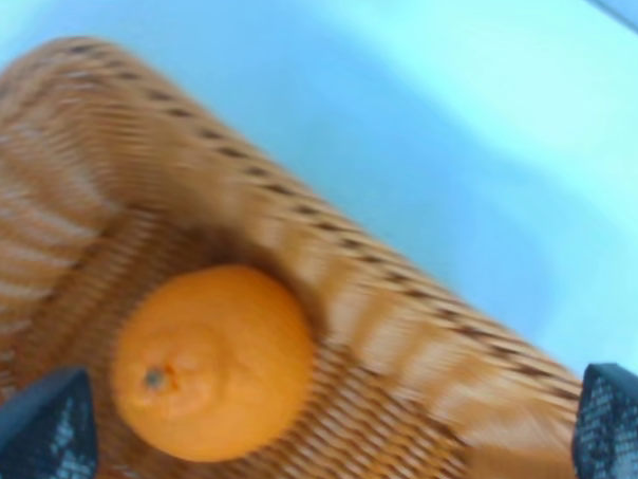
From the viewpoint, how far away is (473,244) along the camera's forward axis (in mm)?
322

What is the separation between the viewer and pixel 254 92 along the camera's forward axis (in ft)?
1.090

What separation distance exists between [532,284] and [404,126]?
0.102 m

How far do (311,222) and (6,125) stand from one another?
123 mm

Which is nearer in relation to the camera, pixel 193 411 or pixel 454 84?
pixel 193 411

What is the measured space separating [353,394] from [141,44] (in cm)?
20.9

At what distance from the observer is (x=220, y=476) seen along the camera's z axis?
1.035ft

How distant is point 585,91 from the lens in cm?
33.1

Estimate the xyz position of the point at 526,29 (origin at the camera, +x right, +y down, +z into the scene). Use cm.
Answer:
(10.6, -10.8, 33.4)

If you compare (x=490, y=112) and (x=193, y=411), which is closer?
(x=193, y=411)

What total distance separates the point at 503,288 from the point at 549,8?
0.146 m

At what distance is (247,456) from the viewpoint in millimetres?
316

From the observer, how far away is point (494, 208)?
0.322m

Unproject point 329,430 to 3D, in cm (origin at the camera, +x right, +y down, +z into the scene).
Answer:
(0.5, 9.4, 31.8)

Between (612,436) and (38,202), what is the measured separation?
0.839ft

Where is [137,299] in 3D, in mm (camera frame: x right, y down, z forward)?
(-91, 30, 323)

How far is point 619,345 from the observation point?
32.1 centimetres

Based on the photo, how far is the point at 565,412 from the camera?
0.239 metres

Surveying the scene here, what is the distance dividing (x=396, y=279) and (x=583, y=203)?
13.7cm

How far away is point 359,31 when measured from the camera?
335 mm
